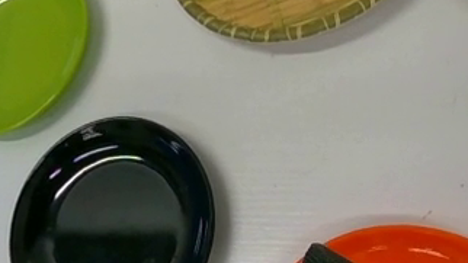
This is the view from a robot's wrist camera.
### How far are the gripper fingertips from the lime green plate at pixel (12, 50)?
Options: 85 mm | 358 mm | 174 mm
358 mm

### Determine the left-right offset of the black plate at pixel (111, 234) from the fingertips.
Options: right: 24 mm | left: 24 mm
left: 24 mm

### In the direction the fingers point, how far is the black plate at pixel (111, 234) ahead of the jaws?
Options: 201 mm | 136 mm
136 mm

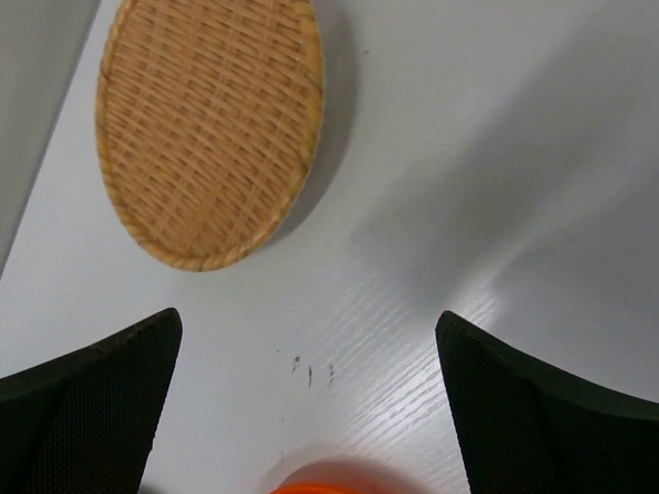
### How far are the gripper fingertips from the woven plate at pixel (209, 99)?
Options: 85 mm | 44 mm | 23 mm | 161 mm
161 mm

